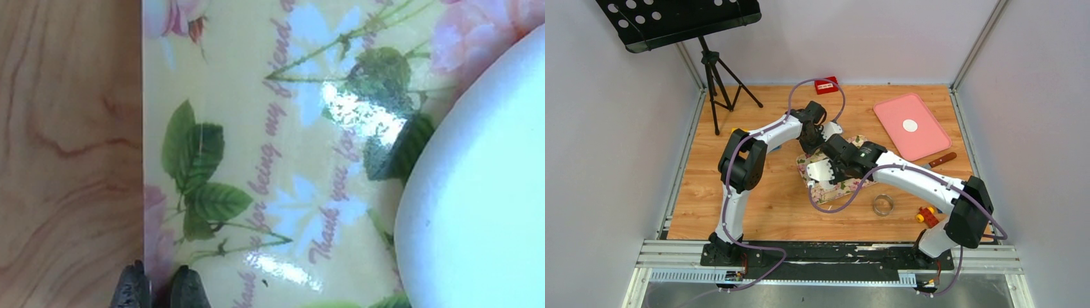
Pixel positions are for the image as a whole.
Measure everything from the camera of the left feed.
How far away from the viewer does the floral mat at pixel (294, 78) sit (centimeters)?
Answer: I'd estimate 13 cm.
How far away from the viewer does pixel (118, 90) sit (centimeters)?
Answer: I'd estimate 13 cm.
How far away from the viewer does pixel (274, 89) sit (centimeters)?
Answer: I'd estimate 13 cm.
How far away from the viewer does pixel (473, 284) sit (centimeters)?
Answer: I'd estimate 14 cm.
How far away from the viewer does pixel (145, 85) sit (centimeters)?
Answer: I'd estimate 13 cm.
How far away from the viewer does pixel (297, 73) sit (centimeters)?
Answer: I'd estimate 13 cm.
